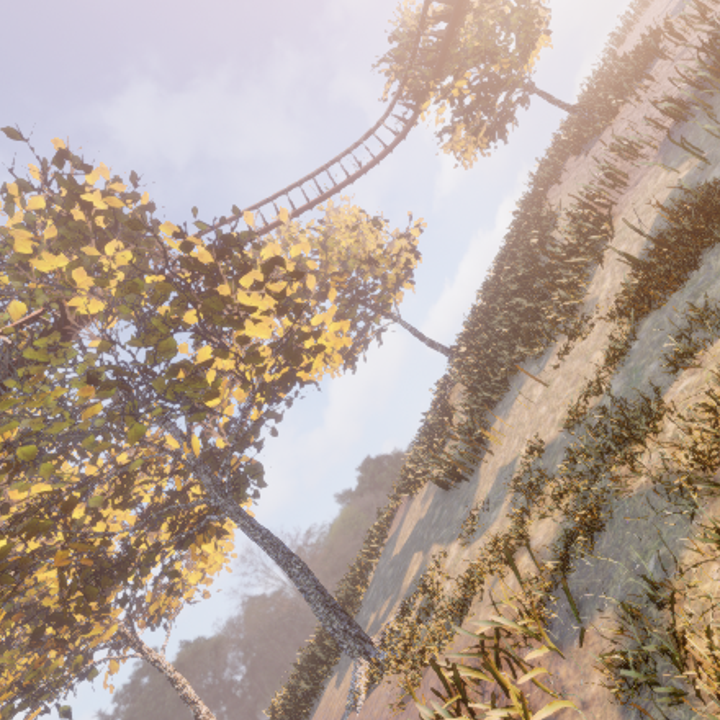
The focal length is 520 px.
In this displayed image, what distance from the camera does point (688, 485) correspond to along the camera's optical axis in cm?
587

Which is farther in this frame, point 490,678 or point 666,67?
point 666,67

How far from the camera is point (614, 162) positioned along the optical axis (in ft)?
62.3

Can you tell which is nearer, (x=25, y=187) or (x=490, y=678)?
(x=490, y=678)

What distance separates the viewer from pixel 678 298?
8941mm

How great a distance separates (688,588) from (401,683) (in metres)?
8.34

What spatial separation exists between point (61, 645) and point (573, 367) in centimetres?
2198

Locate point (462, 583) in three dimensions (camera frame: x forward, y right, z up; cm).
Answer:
(1132, 224, -473)

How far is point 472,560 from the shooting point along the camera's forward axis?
11540 millimetres

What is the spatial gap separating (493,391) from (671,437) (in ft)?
44.6

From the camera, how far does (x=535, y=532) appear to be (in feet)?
31.6

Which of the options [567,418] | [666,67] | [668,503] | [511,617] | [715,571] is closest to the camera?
[715,571]

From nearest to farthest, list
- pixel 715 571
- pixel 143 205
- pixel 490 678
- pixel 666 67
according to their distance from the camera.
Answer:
pixel 715 571
pixel 490 678
pixel 666 67
pixel 143 205

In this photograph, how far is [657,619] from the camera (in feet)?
16.7

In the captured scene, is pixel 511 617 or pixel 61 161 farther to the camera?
pixel 61 161

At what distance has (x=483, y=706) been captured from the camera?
6.94 m

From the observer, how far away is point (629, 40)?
103 ft

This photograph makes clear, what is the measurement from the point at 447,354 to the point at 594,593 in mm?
23818

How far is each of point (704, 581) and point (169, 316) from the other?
563 inches

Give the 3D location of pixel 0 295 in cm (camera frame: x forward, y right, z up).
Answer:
(1786, -1142, 215)

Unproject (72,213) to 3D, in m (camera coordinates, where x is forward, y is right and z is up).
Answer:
(19.45, -10.15, 5.31)

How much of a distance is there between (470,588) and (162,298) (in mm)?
11962

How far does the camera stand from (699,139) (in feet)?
39.3
